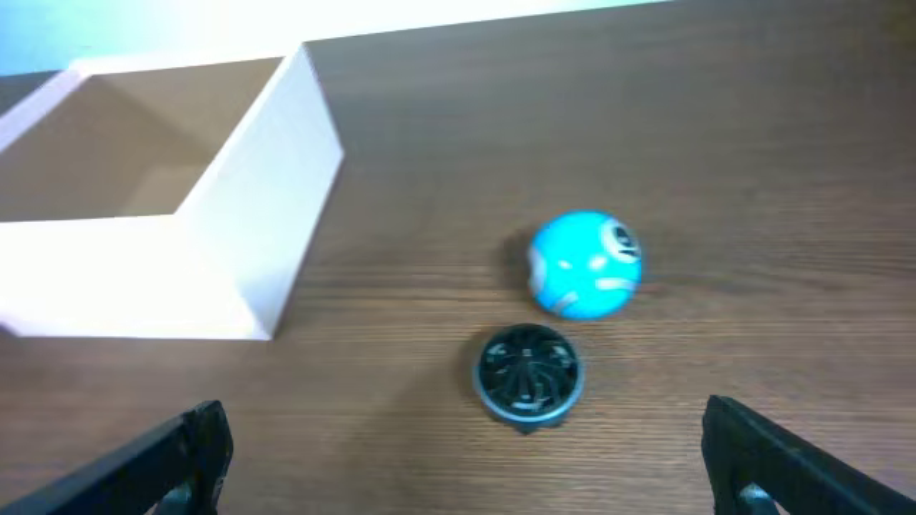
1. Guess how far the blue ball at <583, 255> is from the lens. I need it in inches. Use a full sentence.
The blue ball at <583, 255> lies at roughly 9.1 inches from the camera.
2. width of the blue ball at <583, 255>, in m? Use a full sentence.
Side to side, the width of the blue ball at <583, 255> is about 0.055 metres.
